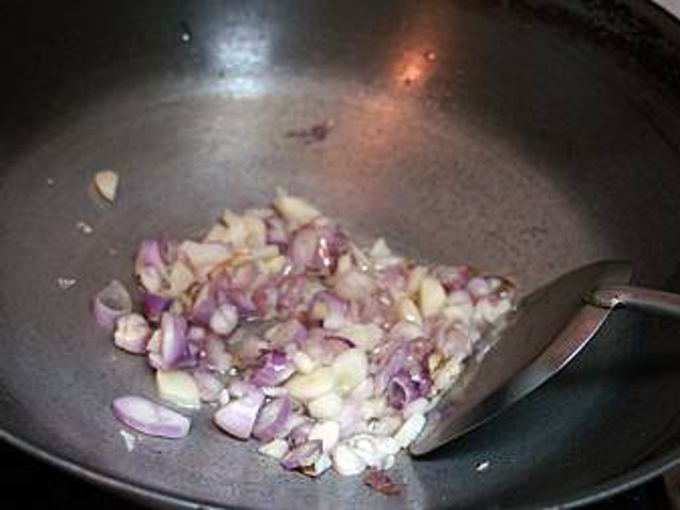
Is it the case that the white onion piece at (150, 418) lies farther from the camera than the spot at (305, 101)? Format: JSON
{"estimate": false}
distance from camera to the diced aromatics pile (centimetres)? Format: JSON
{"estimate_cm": 62.4}
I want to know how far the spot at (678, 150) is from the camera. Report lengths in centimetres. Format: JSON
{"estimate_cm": 64.5}
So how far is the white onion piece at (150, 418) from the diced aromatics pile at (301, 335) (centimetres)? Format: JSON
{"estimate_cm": 6.6}
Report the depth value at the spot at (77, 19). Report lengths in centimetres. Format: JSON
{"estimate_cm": 67.5}
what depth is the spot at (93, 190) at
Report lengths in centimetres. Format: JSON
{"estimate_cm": 67.2}
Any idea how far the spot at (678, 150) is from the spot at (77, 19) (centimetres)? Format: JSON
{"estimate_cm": 23.0}
